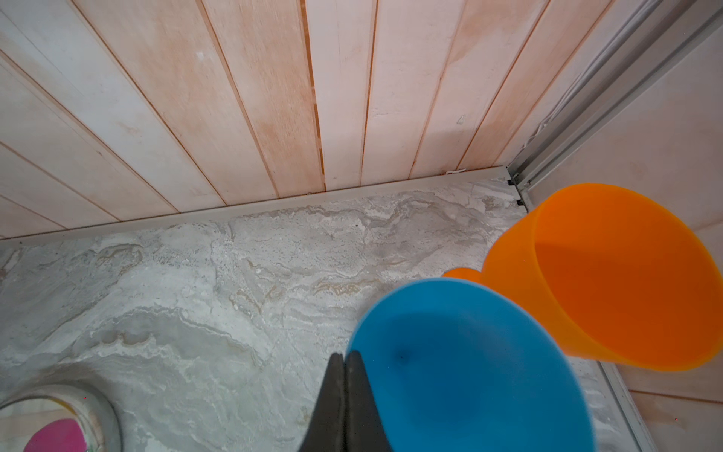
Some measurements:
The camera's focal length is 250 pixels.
> I'd like the distance from the camera to point (628, 201). Measure in centimeters. Return JSON.
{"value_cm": 13.4}
> For this image, determine the depth of point (446, 127). Measure in centimeters. Return JSON.
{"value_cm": 28.7}
> Can you tell how far point (641, 154) is from the camera? Measure in centimeters. Return JSON.
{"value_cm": 24.2}
> Identify whichever of point (548, 87) and point (153, 38) lies farther from the camera. Return JSON.
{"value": "point (548, 87)"}
